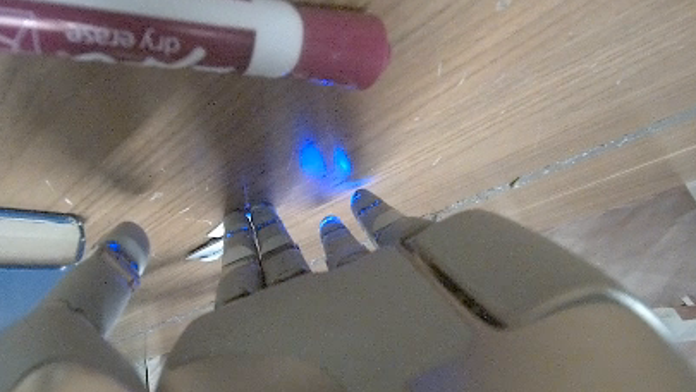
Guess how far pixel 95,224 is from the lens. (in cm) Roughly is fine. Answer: 14 cm.
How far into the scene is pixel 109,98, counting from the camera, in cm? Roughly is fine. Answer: 8 cm.
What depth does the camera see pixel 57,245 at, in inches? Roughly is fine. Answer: 5 in.
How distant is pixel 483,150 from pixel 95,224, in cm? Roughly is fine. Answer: 17 cm.
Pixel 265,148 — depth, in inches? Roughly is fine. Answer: 5 in.
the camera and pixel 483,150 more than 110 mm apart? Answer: Yes.
